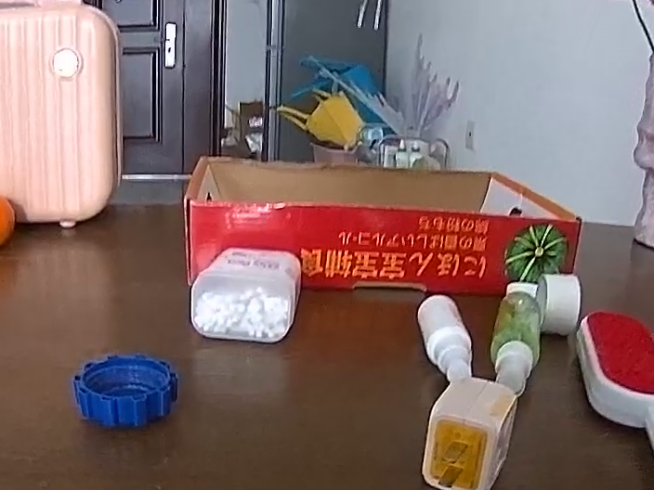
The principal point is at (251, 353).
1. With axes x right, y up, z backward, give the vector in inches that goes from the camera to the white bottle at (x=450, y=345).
[4.9, -0.2, -16.0]
